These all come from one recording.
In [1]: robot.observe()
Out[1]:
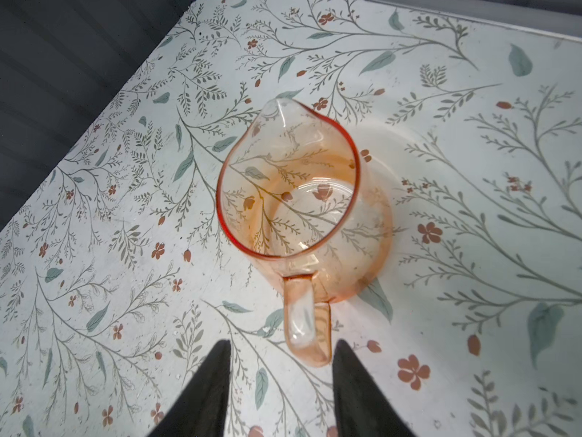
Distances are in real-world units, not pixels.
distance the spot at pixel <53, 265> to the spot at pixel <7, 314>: 8.6 cm
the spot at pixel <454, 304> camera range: 15.3 cm
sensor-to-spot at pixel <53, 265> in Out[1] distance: 29.8 cm
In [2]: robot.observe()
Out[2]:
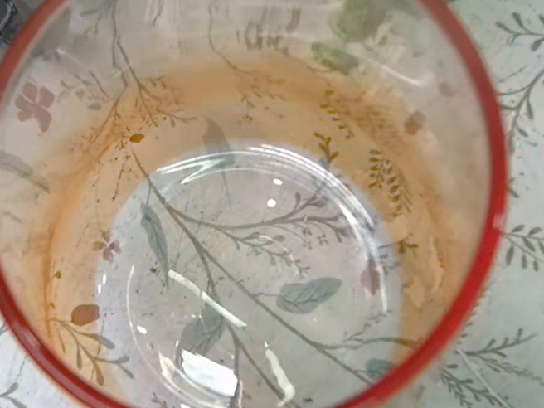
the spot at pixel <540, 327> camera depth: 23.3 cm
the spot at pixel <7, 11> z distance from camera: 20.7 cm
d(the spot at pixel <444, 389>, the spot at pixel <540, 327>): 4.5 cm
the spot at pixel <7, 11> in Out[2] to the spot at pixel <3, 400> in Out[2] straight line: 14.0 cm
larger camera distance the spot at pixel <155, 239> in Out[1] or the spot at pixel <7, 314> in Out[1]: The spot at pixel <7, 314> in Out[1]
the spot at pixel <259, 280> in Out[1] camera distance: 20.0 cm
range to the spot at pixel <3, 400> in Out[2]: 19.1 cm
